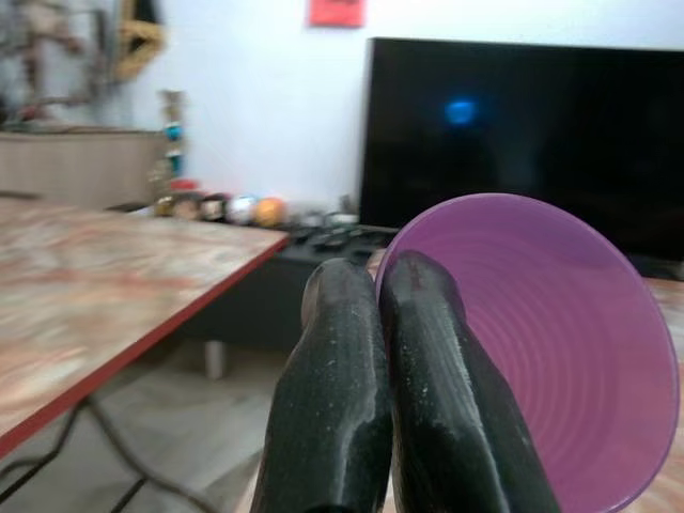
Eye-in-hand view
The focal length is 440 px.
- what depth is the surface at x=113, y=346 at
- 48.1 centimeters from the camera.
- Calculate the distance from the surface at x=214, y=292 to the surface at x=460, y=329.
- Around 64.1 centimeters, point to point.
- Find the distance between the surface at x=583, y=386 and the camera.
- That's 11.3 centimeters.
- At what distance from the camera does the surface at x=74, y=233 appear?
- 89.6 centimeters, roughly.
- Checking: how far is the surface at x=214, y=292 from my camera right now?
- Looks like 67.0 centimeters.
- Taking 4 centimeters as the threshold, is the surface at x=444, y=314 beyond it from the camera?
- yes
